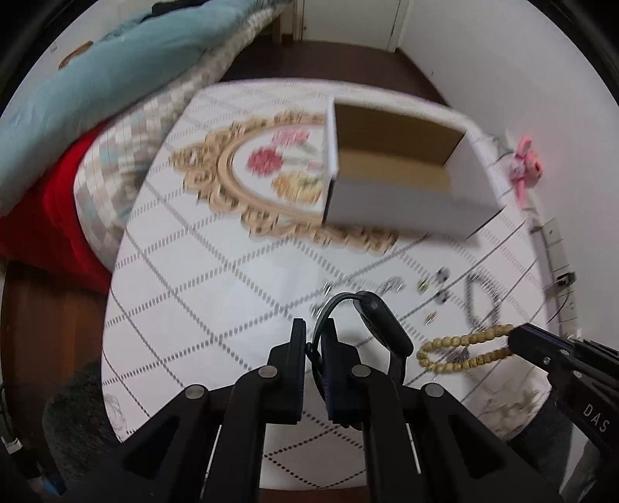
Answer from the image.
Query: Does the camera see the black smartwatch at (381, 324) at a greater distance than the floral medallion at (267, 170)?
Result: No.
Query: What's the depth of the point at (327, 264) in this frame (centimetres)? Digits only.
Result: 21.8
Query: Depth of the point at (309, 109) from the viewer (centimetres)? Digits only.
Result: 30.1
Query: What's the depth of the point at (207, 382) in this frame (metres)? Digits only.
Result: 0.173
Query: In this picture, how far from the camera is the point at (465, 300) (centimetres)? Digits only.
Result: 21.4
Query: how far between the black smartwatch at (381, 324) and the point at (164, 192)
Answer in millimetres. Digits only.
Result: 269
